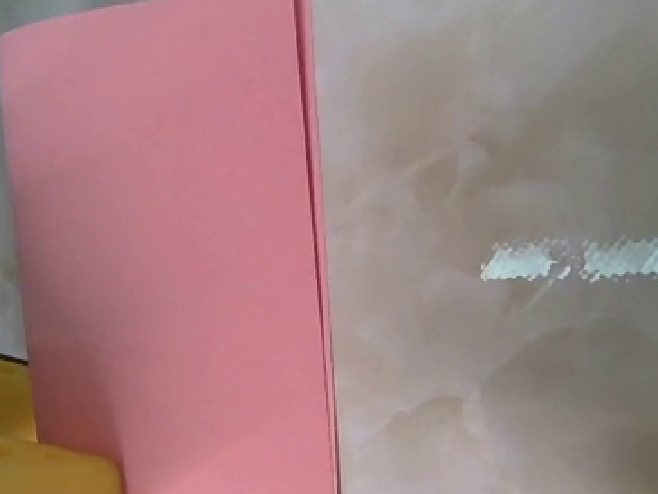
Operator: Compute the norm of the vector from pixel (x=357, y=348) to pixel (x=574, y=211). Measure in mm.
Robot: Around 52 millimeters.
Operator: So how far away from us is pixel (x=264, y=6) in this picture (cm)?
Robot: About 14.9 centimeters.
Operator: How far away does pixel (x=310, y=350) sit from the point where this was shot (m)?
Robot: It's about 0.145 meters away.
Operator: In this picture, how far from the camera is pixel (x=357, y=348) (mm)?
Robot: It's 137 millimeters away.
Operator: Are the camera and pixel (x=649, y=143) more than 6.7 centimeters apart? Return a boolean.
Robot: True
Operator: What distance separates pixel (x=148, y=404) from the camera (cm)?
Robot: It's about 16.2 centimeters away.
